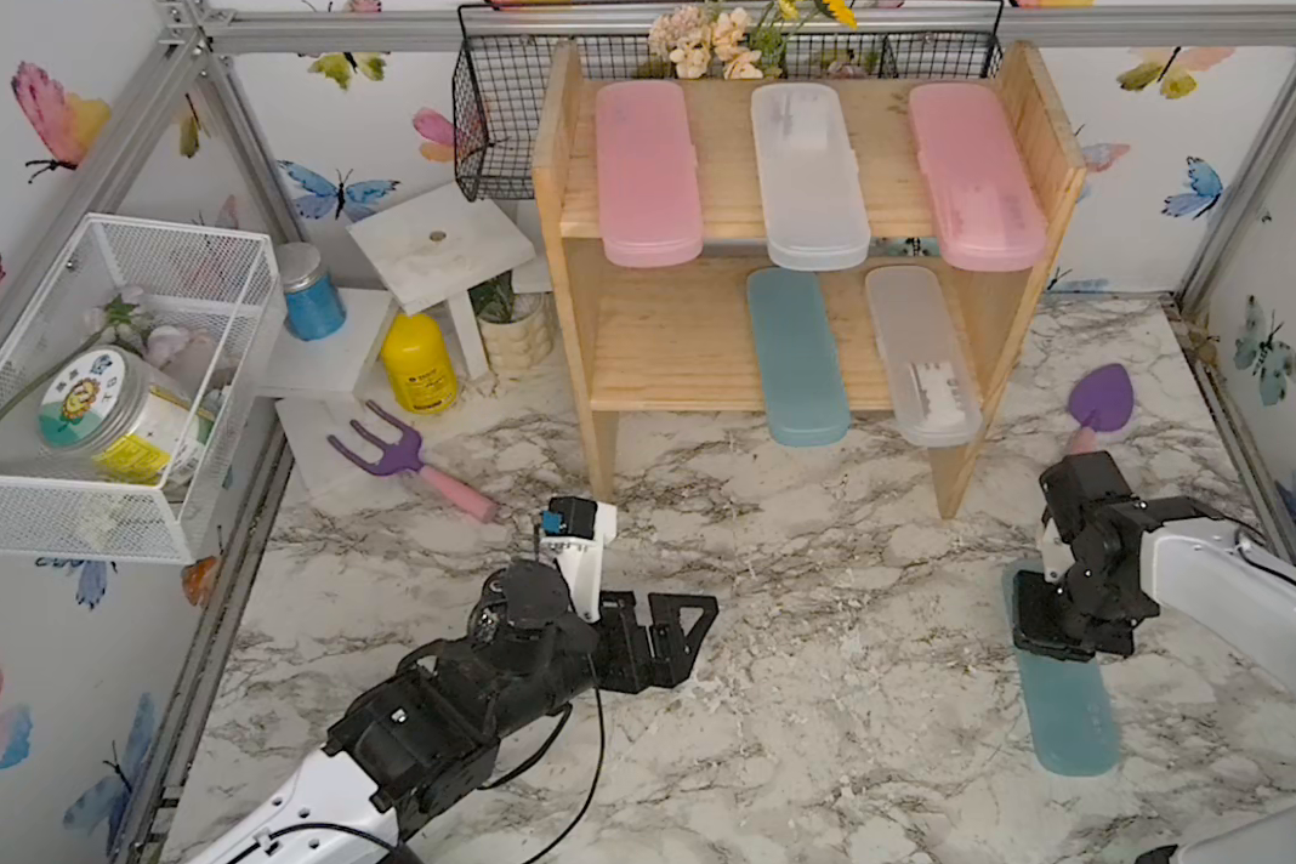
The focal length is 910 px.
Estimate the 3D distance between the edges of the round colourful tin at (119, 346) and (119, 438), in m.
0.07
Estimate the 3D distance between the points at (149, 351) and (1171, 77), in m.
1.07
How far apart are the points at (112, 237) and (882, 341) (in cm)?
68.5
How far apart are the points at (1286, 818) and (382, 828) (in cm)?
51.5
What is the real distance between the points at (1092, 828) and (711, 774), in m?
0.34
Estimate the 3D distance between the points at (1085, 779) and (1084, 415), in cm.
43.5
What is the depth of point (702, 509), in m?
1.03
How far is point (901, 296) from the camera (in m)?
0.93
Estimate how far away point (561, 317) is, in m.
0.77
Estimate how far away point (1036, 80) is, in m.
0.73
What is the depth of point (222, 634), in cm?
97.8
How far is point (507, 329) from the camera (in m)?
1.10
